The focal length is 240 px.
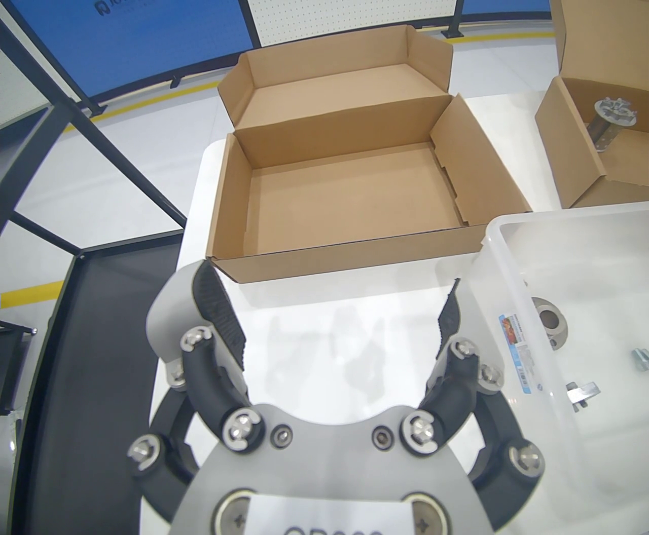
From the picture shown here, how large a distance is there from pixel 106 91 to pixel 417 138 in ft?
7.225

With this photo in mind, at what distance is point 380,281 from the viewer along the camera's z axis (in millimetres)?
282

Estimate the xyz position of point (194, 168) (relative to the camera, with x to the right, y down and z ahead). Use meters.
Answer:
(-0.592, -0.482, 1.143)

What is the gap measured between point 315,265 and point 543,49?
220.7 centimetres

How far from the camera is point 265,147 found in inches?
13.84

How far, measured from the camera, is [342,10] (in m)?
1.380

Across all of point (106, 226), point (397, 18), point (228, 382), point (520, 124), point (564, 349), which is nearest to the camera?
point (228, 382)

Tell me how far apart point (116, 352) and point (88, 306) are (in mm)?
157

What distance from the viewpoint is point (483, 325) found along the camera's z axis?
96mm

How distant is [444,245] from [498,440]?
218 mm

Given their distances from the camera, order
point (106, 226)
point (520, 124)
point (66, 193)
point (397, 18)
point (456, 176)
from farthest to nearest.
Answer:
point (397, 18) > point (66, 193) > point (106, 226) > point (520, 124) > point (456, 176)

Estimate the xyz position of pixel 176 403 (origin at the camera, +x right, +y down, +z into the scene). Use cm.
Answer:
(-5.0, 4.7, 8.4)

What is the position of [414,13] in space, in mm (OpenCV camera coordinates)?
(620, -1648, 1432)

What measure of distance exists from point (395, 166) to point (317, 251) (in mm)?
210

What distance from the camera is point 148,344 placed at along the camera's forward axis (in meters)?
0.444

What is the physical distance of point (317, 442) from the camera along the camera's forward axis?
0.206 feet

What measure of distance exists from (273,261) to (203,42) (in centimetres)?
197.3

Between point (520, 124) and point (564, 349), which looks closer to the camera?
point (564, 349)

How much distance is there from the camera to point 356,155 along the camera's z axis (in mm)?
372

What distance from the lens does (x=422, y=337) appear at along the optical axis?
0.250 m

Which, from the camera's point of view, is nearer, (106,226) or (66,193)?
(106,226)

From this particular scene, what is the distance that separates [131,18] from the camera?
1.244 m
